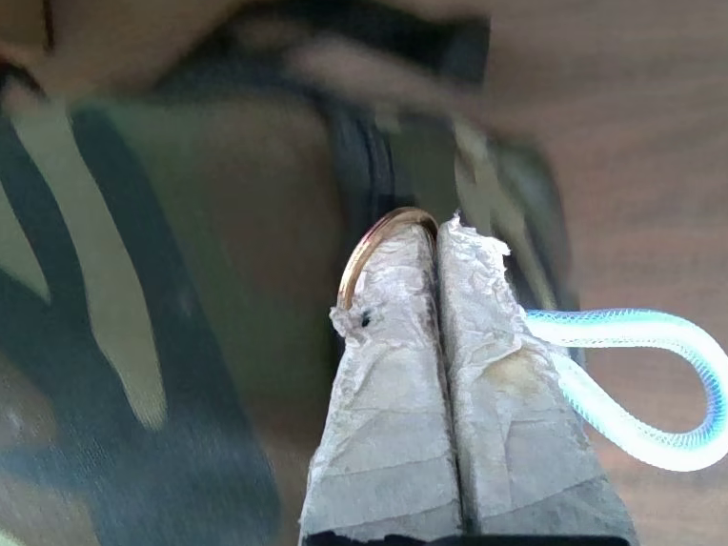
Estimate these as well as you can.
**Now determine: the spot at (684, 270) or the spot at (29, 283), which is farther from the camera?**
The spot at (684, 270).

**So is the spot at (114, 389) further from the camera than 30 cm, would you say? (yes/no)**
No.

**Which of the two, the spot at (673, 34) or the spot at (90, 26), is further from the camera?**
The spot at (90, 26).

**Next, the distance between the spot at (90, 26) and the spot at (489, 119).**
31 cm.

**Let me know the depth of the spot at (489, 119).**
29 cm.

**Camera distance of the spot at (93, 219)?**
17 cm.

**distance the spot at (673, 34) and the spot at (93, 219)**
23 cm.

